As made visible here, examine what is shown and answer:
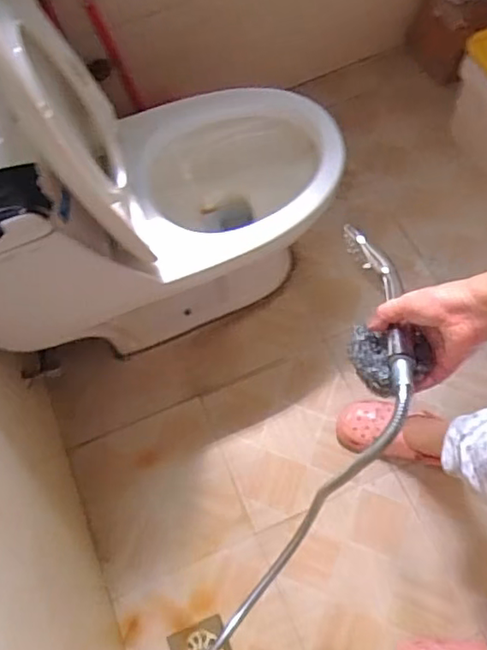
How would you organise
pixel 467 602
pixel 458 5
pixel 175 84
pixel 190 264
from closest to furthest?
pixel 190 264 < pixel 467 602 < pixel 458 5 < pixel 175 84

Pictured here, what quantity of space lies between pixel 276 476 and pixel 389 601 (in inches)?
11.29

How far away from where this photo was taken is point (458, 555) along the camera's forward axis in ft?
3.669

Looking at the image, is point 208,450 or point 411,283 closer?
point 208,450

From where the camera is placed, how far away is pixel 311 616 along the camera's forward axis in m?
1.077

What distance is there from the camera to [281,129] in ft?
3.563

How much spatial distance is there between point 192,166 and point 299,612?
2.784ft

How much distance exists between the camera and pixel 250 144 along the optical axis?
1104 millimetres

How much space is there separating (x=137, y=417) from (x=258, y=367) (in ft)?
0.908

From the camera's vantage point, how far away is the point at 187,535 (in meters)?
1.143

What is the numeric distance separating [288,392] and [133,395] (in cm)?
32.4

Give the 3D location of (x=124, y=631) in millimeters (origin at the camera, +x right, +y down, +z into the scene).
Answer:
(-215, 549, 1072)

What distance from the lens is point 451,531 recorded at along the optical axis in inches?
44.59

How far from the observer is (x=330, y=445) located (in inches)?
46.71

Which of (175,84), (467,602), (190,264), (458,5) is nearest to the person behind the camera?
(190,264)

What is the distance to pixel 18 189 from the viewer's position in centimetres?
71.5

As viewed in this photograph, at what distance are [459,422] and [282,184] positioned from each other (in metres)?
0.556

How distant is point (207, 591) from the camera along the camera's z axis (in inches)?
43.65

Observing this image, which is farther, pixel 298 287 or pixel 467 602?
pixel 298 287

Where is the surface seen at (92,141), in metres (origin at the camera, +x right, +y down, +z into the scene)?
(-0.251, -0.305, 0.941)

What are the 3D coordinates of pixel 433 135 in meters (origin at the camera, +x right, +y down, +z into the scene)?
(0.475, -0.475, 1.459)

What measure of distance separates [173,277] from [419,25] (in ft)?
3.692

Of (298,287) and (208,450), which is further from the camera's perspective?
(298,287)
